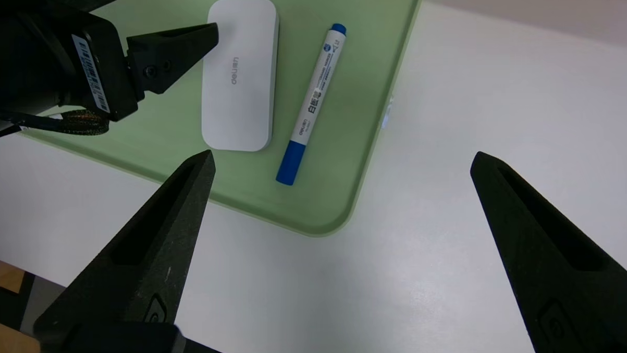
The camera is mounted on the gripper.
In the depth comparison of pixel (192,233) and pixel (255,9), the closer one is pixel (192,233).
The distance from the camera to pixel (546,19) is 27.9 cm.
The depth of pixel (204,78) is 29.0 cm.
